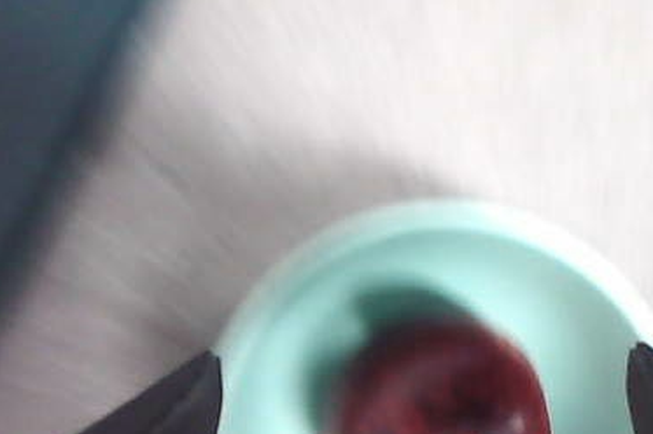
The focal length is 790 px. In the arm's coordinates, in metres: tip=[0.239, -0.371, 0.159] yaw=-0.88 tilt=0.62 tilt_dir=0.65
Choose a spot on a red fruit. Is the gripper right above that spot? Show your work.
Red fruit: at (440, 427)
Spot straight below the gripper: (423, 377)
Offset right in the picture: about 0.004 m
Offset up in the picture: about -0.012 m
Picture right, in the arm's axes = (cos(yaw), sin(yaw)) = (cos(-0.88), sin(-0.88)) = (0.637, -0.771)
Picture up, in the arm's axes = (-sin(yaw), cos(yaw)) = (0.771, 0.637)
Move = offset right * picture right + offset up * picture up = 0.004 * (0.637, -0.771) + (-0.012) * (0.771, 0.637) = (-0.007, -0.011) m
Goal = tip + move = (0.239, -0.371) + (-0.007, -0.011) = (0.232, -0.382) m
Distance to move = sqrt((-0.007)^2 + (-0.011)^2) = 0.013 m
Lined up (within 0.02 m)? 0.013 < 0.02, so yes
